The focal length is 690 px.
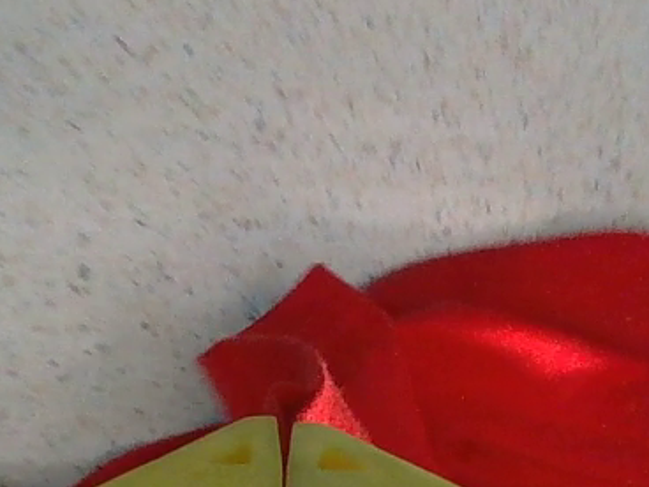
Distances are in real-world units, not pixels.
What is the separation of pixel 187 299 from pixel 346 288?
0.190 feet

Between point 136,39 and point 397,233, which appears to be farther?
point 397,233

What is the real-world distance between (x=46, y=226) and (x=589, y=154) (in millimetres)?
221

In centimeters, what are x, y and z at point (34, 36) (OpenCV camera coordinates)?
(-10.6, -7.6, 24.1)

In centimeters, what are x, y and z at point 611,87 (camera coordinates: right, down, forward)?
(12.3, -6.8, 30.2)

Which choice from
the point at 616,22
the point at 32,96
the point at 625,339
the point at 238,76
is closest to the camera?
the point at 32,96

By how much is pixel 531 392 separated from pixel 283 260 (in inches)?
4.12

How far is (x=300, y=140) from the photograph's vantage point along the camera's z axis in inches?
10.41

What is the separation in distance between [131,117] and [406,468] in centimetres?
20.1

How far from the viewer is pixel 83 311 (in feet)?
0.79

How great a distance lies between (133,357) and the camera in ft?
0.80

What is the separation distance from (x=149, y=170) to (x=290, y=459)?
18.7cm

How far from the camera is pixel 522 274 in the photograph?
10.94 inches

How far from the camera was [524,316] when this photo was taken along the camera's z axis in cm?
27.0

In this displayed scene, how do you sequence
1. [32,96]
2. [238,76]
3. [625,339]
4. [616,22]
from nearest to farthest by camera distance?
[32,96] < [238,76] < [625,339] < [616,22]

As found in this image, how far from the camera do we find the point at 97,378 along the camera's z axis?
240 millimetres

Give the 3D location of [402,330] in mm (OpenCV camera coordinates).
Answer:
(28, 31, 251)

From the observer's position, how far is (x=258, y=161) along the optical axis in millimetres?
260

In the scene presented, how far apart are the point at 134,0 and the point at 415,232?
0.459 feet

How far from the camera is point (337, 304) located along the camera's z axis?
241 millimetres

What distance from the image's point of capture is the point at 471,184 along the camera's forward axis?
282mm

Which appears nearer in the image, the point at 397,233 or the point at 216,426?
the point at 216,426

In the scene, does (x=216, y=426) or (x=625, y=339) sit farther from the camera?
(x=625, y=339)
